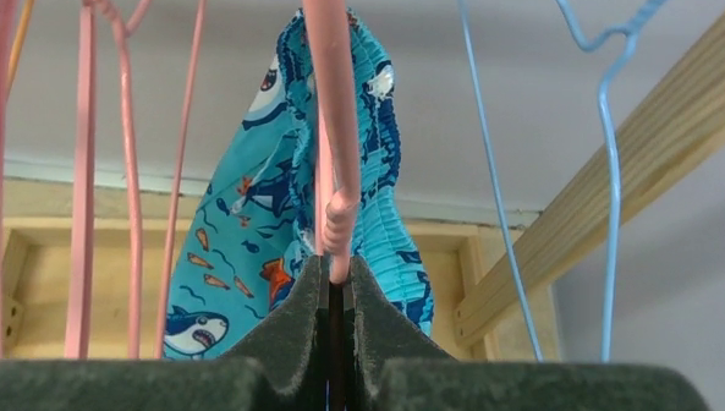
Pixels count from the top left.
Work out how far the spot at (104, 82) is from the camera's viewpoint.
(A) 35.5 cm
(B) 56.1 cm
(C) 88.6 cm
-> B
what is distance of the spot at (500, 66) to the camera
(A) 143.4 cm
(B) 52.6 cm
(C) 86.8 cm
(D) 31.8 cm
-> B
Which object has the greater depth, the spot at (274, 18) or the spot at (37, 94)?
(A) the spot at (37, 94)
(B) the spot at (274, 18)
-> A
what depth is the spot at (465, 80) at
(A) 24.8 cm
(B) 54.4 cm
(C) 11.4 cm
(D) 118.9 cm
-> B
